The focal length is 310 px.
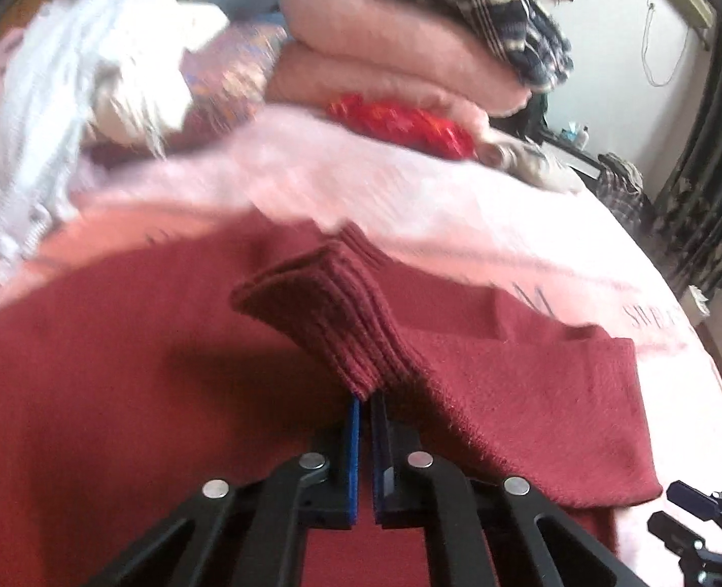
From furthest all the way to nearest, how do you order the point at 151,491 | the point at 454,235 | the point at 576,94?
1. the point at 576,94
2. the point at 454,235
3. the point at 151,491

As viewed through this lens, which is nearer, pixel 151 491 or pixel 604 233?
pixel 151 491

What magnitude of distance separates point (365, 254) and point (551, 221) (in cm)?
36.3

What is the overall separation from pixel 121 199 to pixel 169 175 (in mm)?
75

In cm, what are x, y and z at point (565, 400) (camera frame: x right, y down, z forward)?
(11.4, 5.7, 13.8)

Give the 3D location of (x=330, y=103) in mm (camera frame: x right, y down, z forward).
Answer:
(-70, -435, 614)

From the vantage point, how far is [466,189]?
436 millimetres

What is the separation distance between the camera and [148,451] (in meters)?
0.128

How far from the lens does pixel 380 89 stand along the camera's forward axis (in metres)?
0.576

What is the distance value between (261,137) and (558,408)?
54.1 centimetres

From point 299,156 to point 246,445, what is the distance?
0.398 metres

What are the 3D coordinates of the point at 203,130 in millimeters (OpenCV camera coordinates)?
(-215, -230, 349)

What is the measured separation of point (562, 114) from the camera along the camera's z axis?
133.9 cm

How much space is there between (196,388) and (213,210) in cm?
20.8

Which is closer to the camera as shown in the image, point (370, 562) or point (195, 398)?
point (370, 562)

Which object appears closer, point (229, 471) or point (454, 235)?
point (229, 471)

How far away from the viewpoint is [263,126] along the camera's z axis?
51.0cm

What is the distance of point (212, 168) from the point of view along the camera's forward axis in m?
0.368

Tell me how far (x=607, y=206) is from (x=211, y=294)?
2133 mm

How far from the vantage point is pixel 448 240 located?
12.85 inches

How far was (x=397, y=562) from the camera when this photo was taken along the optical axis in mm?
115

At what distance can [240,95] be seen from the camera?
32.4cm

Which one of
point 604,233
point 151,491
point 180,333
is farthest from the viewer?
point 604,233
